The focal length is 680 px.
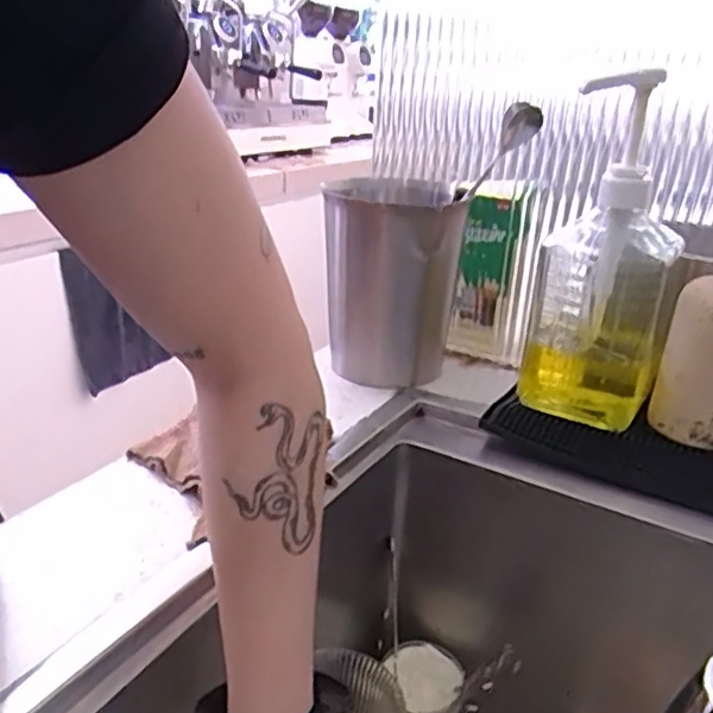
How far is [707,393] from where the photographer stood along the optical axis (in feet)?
1.811

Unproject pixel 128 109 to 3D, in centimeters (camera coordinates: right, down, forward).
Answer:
(-7.9, -8.6, 23.7)

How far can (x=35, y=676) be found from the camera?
332 mm

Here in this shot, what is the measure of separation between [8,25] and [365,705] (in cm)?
47.8

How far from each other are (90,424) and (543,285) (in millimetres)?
1308

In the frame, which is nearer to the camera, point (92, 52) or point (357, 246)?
point (92, 52)

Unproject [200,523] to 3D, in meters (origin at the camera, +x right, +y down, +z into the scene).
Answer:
(-0.103, 0.110, 0.450)

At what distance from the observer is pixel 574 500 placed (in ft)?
1.728

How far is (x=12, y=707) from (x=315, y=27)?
106.36 inches

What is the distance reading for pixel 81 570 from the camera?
1.344ft

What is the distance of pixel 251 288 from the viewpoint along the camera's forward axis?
29.4 cm

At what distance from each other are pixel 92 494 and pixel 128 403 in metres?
1.264

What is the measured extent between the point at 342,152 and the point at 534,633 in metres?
2.051

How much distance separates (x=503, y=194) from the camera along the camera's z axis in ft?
2.273

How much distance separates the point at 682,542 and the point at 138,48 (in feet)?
1.559

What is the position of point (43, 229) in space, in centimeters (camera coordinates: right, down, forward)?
(-64.9, -26.2, 141.4)

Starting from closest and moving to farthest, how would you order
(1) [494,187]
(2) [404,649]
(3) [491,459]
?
1. (3) [491,459]
2. (2) [404,649]
3. (1) [494,187]

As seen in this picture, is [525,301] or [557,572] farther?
[525,301]

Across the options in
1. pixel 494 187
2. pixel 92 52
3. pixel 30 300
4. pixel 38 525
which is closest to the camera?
pixel 92 52

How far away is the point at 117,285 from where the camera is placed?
0.873 ft

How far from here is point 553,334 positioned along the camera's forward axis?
0.568 meters

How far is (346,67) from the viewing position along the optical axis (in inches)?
104.83

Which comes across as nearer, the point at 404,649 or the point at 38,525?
the point at 38,525
